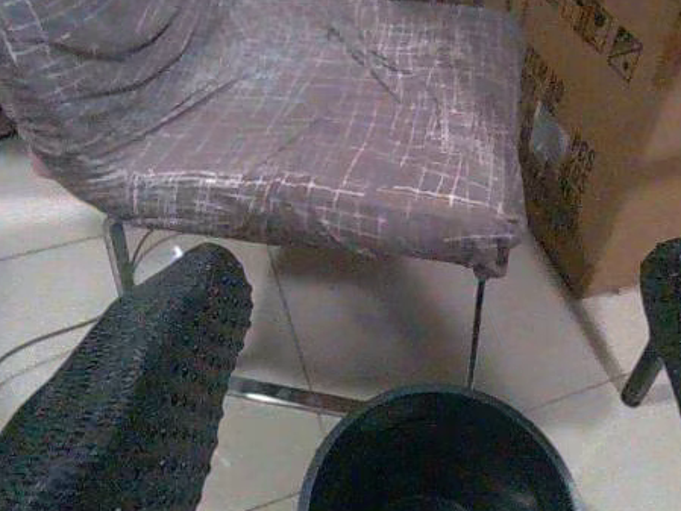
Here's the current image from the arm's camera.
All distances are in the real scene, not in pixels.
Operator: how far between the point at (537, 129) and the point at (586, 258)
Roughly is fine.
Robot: 211 millimetres.
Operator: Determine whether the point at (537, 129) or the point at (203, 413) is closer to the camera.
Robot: The point at (203, 413).
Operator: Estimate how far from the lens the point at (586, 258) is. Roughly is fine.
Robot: 866 millimetres.
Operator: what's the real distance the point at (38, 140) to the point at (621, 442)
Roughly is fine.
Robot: 744 millimetres.
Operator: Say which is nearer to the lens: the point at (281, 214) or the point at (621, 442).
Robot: The point at (281, 214).
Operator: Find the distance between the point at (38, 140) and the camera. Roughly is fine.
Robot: 546 millimetres.
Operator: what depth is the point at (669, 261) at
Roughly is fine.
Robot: 91 millimetres.
